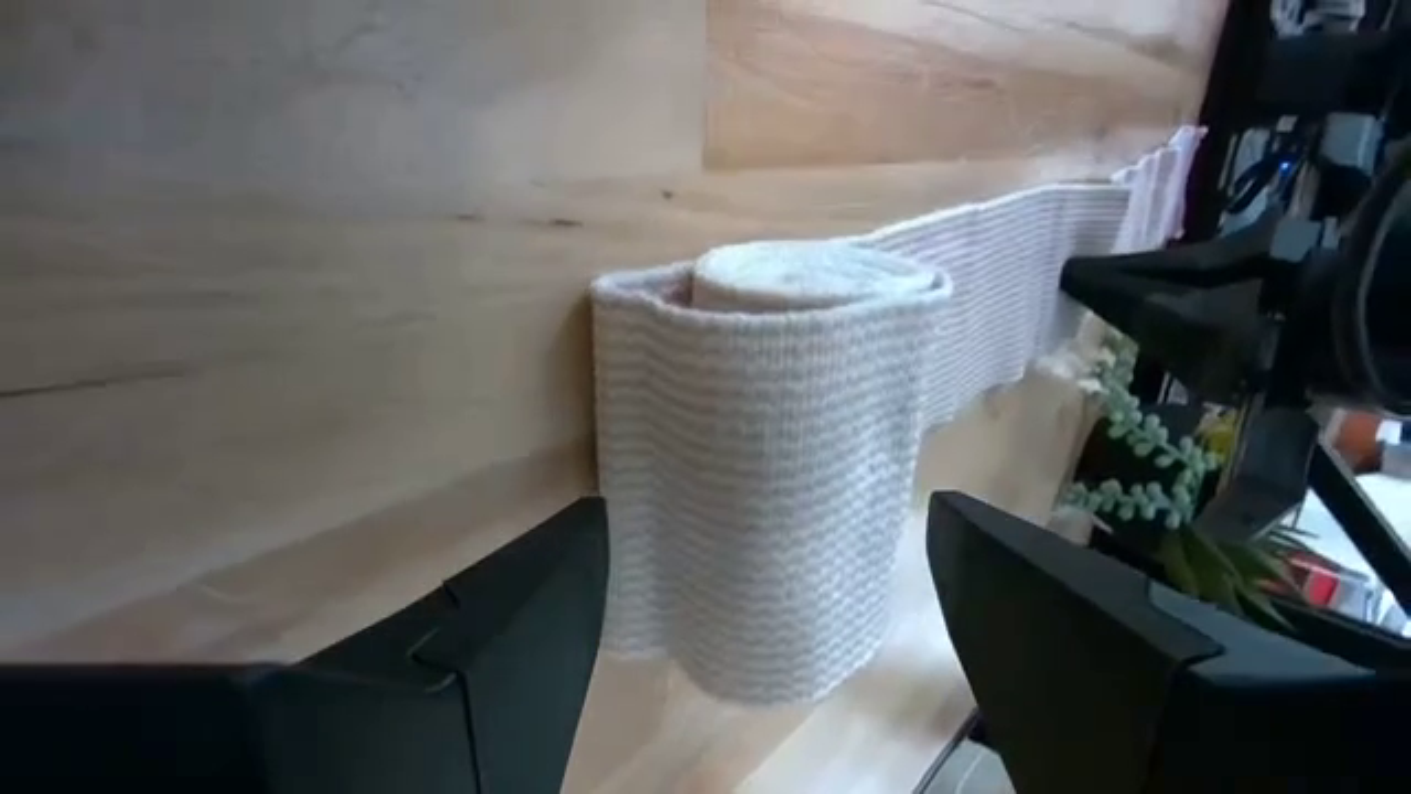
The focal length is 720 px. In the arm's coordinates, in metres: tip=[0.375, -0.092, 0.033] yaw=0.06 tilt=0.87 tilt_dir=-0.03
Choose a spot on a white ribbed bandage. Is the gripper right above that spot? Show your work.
White ribbed bandage: pixel (777, 393)
Spot straight below the gripper: (703, 495)
Offset right in the image ≈ 0.007 m
Offset up in the image ≈ 0.019 m
Image right, in the arm's axes = (cos(yaw), sin(yaw)) = (cos(0.06), sin(0.06)) = (0.998, 0.060)
Image up, in the arm's axes = (-sin(yaw), cos(yaw)) = (-0.060, 0.998)
Move = offset right * image right + offset up * image up = 0.007 * (0.998, 0.060) + 0.019 * (-0.060, 0.998) = (0.006, 0.019) m
Goal = tip + move = (0.375, -0.092) + (0.006, 0.019) = (0.381, -0.073) m
Length of the move = sqrt(0.006^2 + 0.019^2) = 0.01992 m
Lined up (within 0.02 m)? 0.01992 < 0.02, so yes
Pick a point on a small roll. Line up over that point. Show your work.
Small roll: pixel (741, 276)
Spot straight below the gripper: (703, 495)
Offset right in the image ≈ 0.022 m
Offset up in the image ≈ 0.032 m
Image right, in the arm's axes = (cos(yaw), sin(yaw)) = (cos(0.06), sin(0.06)) = (0.998, 0.060)
Image up, in the arm's axes = (-sin(yaw), cos(yaw)) = (-0.060, 0.998)
Move = offset right * image right + offset up * image up = 0.022 * (0.998, 0.060) + 0.032 * (-0.060, 0.998) = (0.020, 0.033) m
Goal = tip + move = (0.375, -0.092) + (0.020, 0.033) = (0.395, -0.059) m
Length of the move = sqrt(0.020^2 + 0.033^2) = 0.039 m
Lined up already (within 0.02 m)? 0.039 >= 0.02, so no
